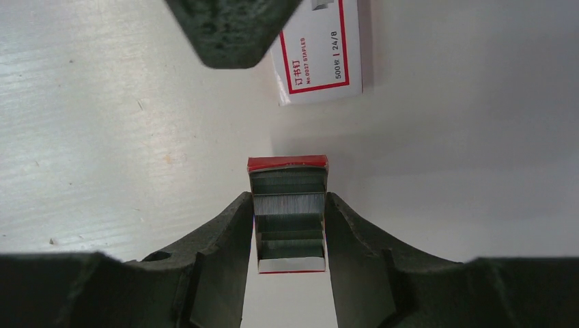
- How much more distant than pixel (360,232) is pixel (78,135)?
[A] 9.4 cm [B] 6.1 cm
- B
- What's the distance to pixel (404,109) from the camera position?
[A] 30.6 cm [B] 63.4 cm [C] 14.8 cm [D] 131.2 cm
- C
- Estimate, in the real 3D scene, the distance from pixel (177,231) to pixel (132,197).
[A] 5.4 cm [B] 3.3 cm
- B
